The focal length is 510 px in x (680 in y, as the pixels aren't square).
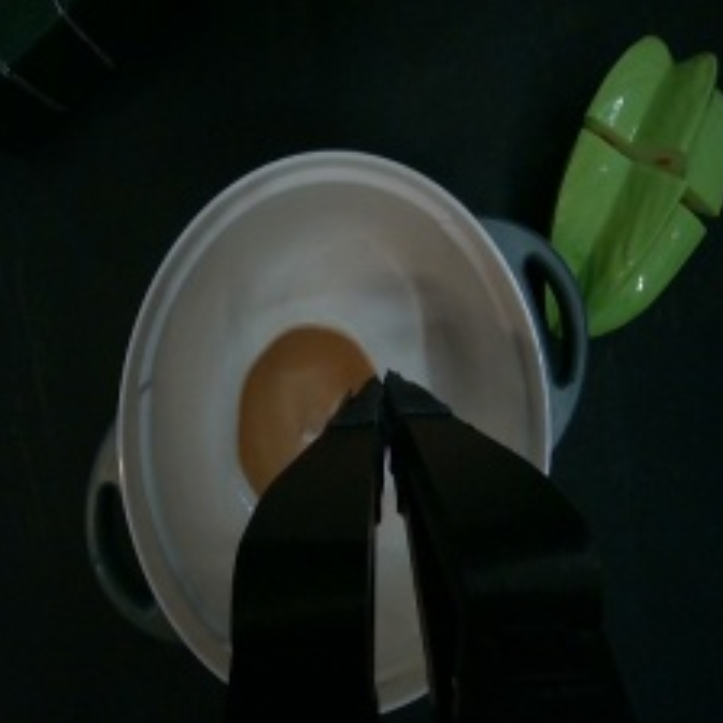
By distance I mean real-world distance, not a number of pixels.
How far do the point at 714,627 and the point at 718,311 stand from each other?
3.56 inches

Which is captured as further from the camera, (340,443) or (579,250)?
(579,250)

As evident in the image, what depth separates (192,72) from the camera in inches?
6.97

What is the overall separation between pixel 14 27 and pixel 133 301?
0.070 metres

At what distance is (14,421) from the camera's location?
0.179m

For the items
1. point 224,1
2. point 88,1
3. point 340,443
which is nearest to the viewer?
point 340,443

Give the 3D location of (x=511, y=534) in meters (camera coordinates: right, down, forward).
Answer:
(0.022, 0.019, 0.075)

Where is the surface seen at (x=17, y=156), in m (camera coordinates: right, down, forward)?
(-0.118, -0.053, 0.171)

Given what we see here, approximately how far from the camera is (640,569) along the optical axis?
19.2 cm

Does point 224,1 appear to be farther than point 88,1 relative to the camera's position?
Yes

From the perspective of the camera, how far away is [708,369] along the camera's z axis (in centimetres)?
19.1

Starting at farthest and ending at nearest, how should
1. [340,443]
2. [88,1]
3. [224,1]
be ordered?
1. [224,1]
2. [88,1]
3. [340,443]

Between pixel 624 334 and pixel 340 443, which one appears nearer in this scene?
pixel 340 443

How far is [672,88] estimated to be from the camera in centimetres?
15.0

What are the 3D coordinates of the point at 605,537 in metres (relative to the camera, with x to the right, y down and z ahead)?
(0.091, 0.049, 0.191)

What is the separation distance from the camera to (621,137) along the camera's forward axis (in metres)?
0.151

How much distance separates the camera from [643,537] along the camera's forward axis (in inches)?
7.54

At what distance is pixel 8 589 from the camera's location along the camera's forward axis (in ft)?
0.595

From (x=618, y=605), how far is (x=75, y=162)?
9.17 inches

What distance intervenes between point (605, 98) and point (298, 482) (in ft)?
0.427

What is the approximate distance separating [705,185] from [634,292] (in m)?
0.032

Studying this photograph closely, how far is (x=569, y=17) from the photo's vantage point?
0.600ft

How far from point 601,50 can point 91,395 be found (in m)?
0.209
